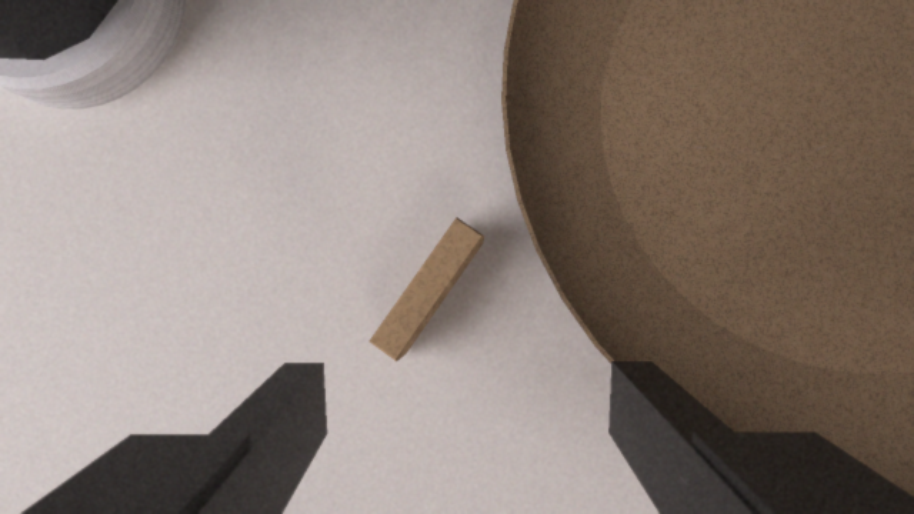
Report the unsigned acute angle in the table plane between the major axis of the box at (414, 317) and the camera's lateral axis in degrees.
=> 55
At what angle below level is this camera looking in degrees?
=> 84
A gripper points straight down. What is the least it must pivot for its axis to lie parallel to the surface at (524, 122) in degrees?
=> 55
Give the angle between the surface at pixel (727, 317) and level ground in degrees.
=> 0
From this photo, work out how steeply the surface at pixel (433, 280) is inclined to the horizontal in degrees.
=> 0
